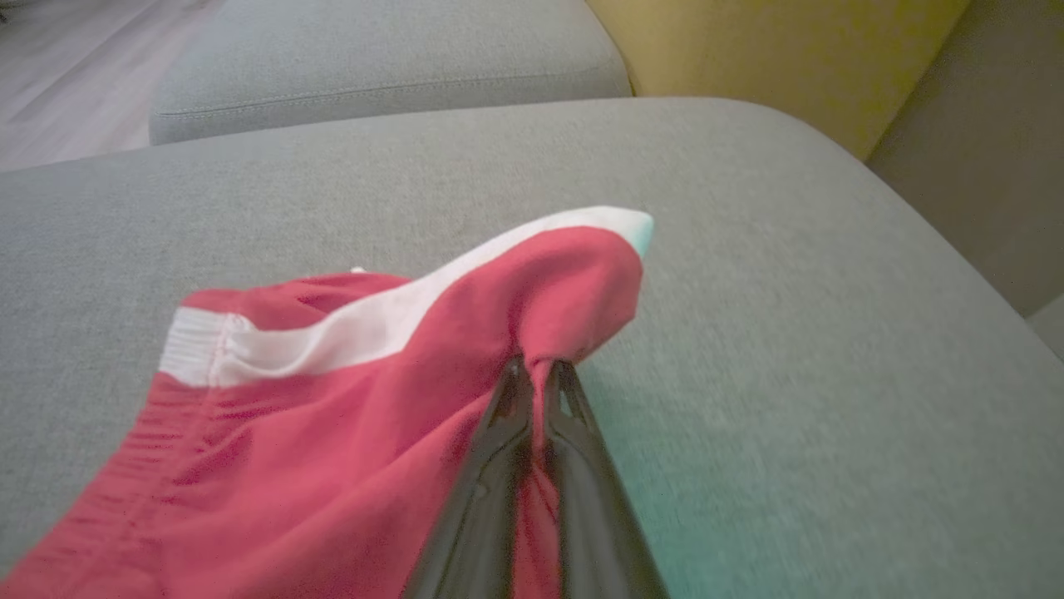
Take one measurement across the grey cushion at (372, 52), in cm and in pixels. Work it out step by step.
Actual size ≈ 49.7 cm
Edges: (167, 74), (603, 29)
Size in the image = √((603 − 167)² + (74 − 29)²) = 438 px
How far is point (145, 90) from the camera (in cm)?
118.8
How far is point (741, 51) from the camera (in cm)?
39.2
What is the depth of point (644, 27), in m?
0.456
